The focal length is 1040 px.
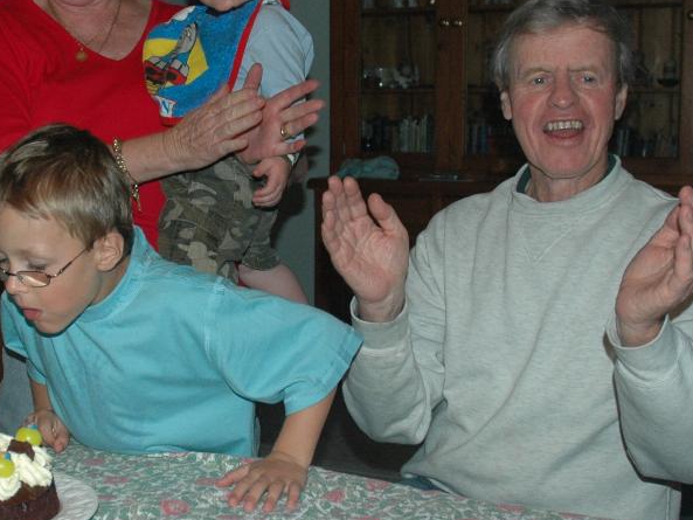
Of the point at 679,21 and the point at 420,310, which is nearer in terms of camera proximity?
the point at 420,310

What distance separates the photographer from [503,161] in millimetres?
4826

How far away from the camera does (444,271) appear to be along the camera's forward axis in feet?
5.85

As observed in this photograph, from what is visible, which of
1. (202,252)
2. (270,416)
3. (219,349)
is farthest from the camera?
(270,416)

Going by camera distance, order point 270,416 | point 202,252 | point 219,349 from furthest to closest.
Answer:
point 270,416 → point 202,252 → point 219,349

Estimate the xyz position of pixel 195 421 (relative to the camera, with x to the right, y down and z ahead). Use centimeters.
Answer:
(-24, 26, 164)

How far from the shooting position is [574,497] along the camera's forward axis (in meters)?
1.62

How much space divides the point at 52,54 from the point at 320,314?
2.40ft

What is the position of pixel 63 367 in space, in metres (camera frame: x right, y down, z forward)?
(-0.46, 0.17, 1.64)

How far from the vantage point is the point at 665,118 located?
4.81 m

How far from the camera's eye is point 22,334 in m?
1.73

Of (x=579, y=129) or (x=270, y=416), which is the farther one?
(x=270, y=416)

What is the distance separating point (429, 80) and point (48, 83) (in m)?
3.40

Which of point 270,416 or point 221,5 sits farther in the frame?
point 270,416

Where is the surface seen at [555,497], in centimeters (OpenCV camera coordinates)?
(31, 36, 163)

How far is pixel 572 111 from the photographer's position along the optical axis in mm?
1708

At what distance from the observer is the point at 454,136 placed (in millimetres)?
4982

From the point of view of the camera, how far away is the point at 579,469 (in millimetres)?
1622

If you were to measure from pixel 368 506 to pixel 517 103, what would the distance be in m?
0.76

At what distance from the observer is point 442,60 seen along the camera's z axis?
4.96 m

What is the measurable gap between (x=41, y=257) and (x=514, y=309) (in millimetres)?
743

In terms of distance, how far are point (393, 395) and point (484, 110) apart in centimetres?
352

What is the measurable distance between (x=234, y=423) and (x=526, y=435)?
1.49ft
